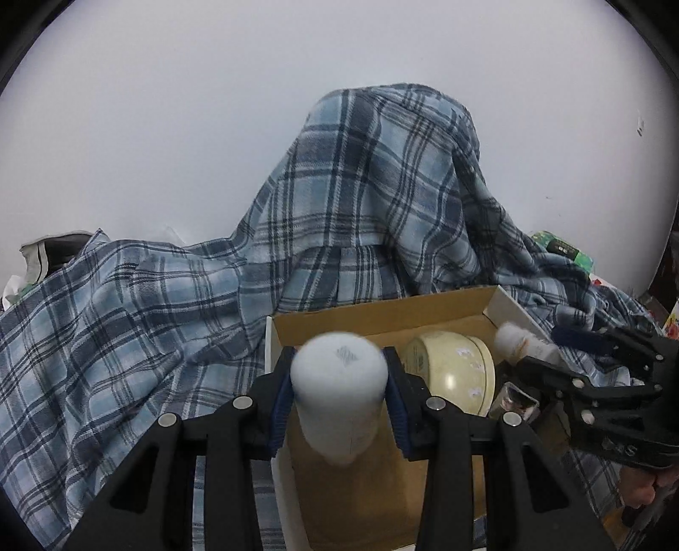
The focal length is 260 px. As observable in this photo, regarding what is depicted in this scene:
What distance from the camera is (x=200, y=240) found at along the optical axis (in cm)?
31.8

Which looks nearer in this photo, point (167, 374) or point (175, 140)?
point (167, 374)

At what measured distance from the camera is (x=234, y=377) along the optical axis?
188 millimetres

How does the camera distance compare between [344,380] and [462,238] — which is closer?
[344,380]

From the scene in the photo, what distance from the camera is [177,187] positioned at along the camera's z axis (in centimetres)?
27.0

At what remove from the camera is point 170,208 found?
0.282 meters

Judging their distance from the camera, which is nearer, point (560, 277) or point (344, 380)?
point (344, 380)

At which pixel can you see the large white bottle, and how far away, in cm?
[340, 394], 9.0 cm

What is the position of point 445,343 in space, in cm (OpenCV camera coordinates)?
(6.4, 3.5, 14.6)

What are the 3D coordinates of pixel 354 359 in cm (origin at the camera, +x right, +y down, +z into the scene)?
(0.6, 2.8, 9.8)

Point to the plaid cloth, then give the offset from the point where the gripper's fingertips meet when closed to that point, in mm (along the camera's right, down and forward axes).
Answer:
(170,322), offset (-154, -2, 70)

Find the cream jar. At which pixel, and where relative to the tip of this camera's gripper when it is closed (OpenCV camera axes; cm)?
[450, 377], offset (6.3, 1.7, 0.2)

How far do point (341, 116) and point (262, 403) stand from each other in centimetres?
17.0

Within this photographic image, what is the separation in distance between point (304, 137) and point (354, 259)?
0.336ft

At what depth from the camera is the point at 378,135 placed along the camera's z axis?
15.8cm

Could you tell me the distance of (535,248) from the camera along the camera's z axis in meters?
0.255

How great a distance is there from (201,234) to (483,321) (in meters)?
0.369

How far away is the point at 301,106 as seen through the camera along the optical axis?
253mm

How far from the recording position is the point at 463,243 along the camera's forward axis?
0.224 meters
